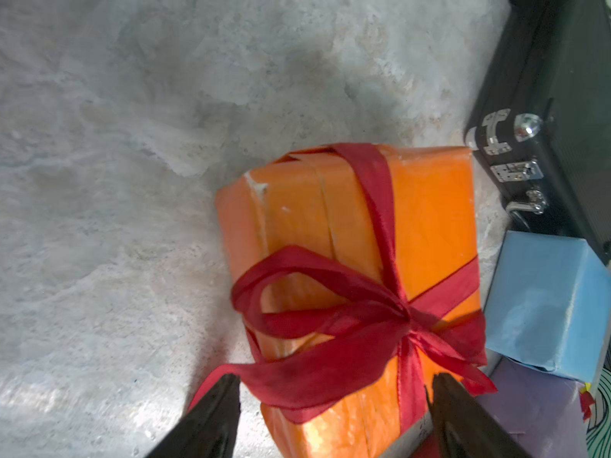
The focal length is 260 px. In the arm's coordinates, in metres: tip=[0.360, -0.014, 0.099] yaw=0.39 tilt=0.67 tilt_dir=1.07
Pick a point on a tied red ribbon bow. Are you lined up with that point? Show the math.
Tied red ribbon bow: at (379, 326)
Where the gripper would land, going straight down: (324, 371)
Gap right in the image ≈ 0.026 m
Gap up in the image ≈ 0.012 m
Image right, in the arm's axes = (cos(yaw), sin(yaw)) = (cos(0.39), sin(0.39)) = (0.925, 0.380)
Image up, in the arm's axes = (-sin(yaw), cos(yaw)) = (-0.380, 0.925)
Move = gap right · image right + gap up · image up = 0.026 · (0.925, 0.380) + 0.012 · (-0.380, 0.925) = (0.019, 0.021) m
Target = tip + move = (0.360, -0.014) + (0.019, 0.021) = (0.379, 0.007) m
Distance to move = √(0.019² + 0.021²) = 0.028 m
Lined up (within 0.02 m)? 0.028 ≥ 0.02, so no
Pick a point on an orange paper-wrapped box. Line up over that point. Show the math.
Orange paper-wrapped box: at (349, 225)
Where the gripper would land, going straight down: (324, 371)
Gap right in the image ≈ 0.012 m
Gap up in the image ≈ 0.053 m
Image right, in the arm's axes = (cos(yaw), sin(yaw)) = (cos(0.39), sin(0.39)) = (0.925, 0.380)
Image up, in the arm's axes = (-sin(yaw), cos(yaw)) = (-0.380, 0.925)
Move = gap right · image right + gap up · image up = 0.012 · (0.925, 0.380) + 0.053 · (-0.380, 0.925) = (-0.009, 0.054) m
Target = tip + move = (0.360, -0.014) + (-0.009, 0.054) = (0.351, 0.040) m
Distance to move = √((-0.009)² + 0.054²) = 0.055 m
Lined up before moving (within 0.02 m)? 0.055 ≥ 0.02, so no
